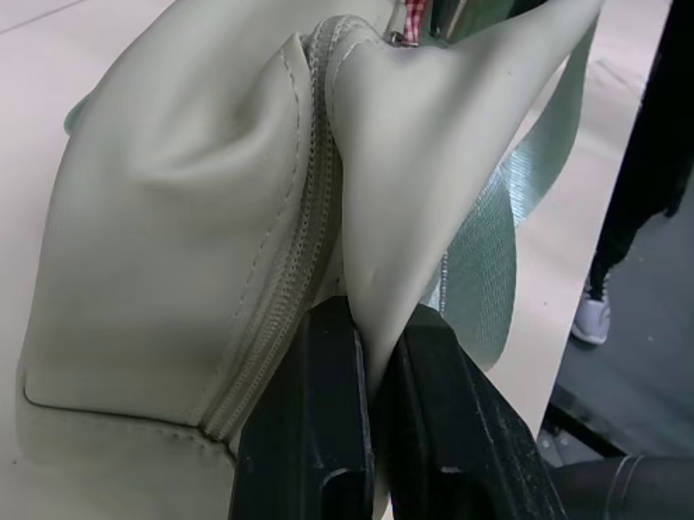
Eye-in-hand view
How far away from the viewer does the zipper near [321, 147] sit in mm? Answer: 97
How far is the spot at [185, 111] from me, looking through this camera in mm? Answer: 101
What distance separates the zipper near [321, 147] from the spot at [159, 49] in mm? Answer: 36
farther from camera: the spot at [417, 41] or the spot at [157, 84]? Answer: spot at [417, 41]
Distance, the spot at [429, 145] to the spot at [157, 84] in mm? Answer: 50
